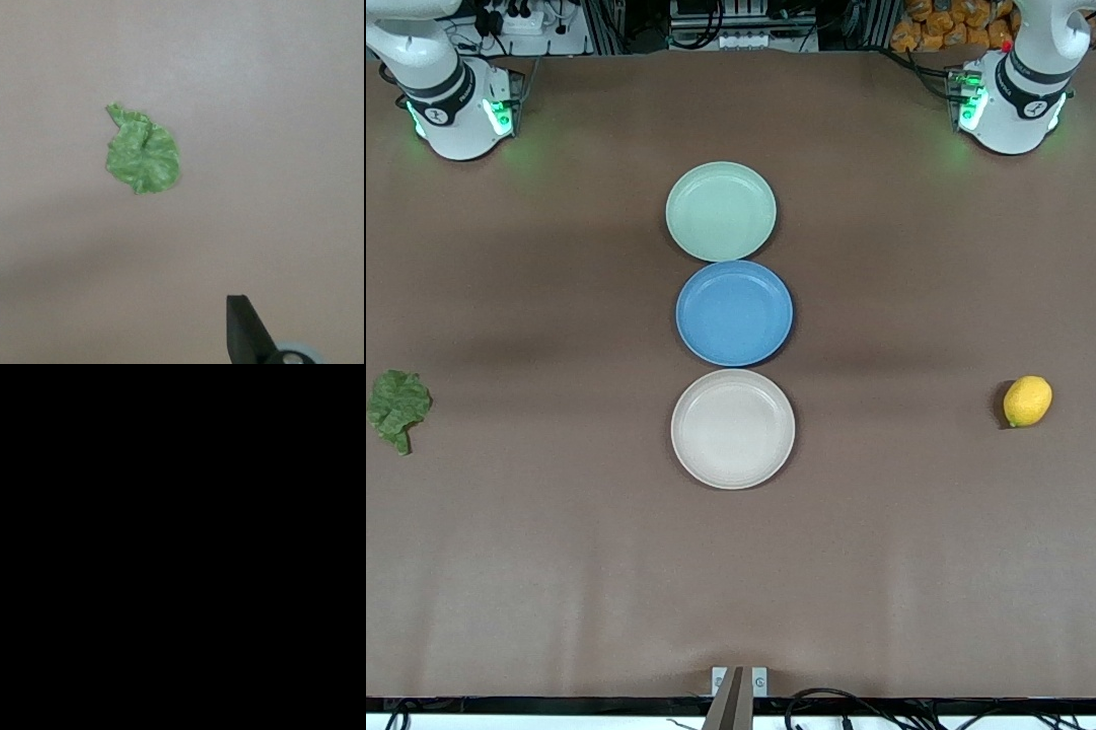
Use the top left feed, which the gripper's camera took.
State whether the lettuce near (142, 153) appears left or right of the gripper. right
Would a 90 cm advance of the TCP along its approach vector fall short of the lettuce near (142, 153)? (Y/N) N
